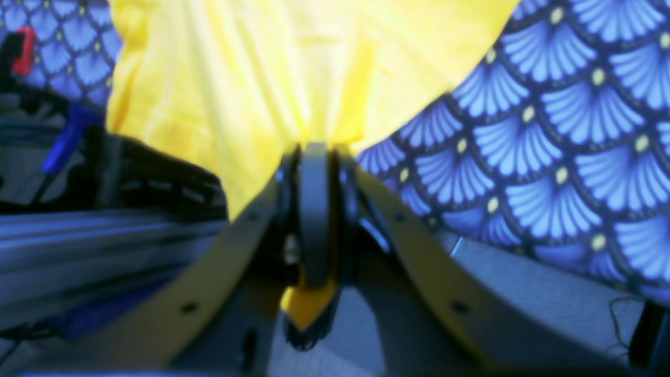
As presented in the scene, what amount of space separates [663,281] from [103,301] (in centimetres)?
34.8

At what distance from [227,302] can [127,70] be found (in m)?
0.17

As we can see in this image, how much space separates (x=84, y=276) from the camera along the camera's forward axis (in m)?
0.25

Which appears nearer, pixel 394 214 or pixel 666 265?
pixel 394 214

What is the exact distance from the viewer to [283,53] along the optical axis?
0.16 m

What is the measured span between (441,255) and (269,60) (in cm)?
12.7

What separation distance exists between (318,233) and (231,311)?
1.41 inches

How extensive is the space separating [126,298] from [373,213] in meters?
0.29

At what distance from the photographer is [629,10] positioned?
0.13 meters

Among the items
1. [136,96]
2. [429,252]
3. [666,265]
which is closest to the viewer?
[429,252]

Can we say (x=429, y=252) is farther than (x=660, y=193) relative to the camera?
No

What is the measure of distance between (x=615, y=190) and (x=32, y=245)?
1.045 ft

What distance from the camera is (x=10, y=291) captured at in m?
0.21

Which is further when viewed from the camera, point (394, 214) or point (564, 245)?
point (564, 245)

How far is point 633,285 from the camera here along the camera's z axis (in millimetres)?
131

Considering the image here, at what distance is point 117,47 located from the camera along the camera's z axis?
21.4cm

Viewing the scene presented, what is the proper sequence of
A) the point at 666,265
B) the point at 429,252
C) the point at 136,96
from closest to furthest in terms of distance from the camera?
1. the point at 429,252
2. the point at 666,265
3. the point at 136,96

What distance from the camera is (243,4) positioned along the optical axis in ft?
0.54

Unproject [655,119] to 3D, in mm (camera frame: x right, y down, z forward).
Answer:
(120, -26, 128)

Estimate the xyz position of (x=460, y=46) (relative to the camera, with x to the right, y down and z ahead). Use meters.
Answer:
(0.053, -0.060, 0.145)

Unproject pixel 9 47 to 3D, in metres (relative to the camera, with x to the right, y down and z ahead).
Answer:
(-0.242, -0.105, 0.245)

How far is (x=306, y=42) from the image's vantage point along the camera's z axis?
0.16 meters

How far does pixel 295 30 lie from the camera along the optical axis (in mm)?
159
